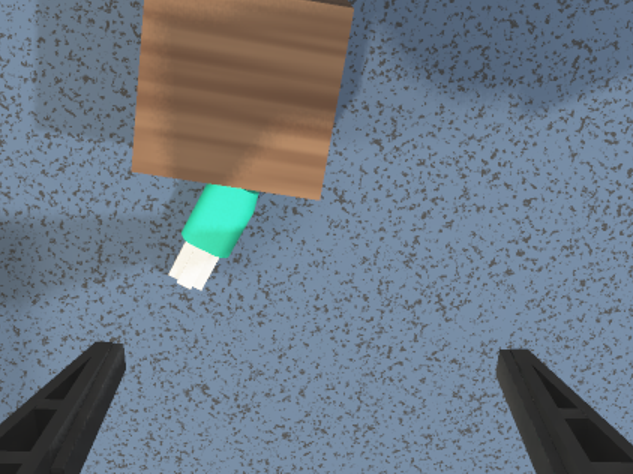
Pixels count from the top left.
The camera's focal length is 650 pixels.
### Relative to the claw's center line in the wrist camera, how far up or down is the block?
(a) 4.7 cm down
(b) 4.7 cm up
b

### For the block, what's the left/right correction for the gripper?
1.7 cm to the left

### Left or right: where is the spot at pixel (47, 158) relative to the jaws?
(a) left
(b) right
a

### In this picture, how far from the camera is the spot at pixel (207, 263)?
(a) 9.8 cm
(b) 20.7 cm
b

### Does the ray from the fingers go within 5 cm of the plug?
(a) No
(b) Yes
b

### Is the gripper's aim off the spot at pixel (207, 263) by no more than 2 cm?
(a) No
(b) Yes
a

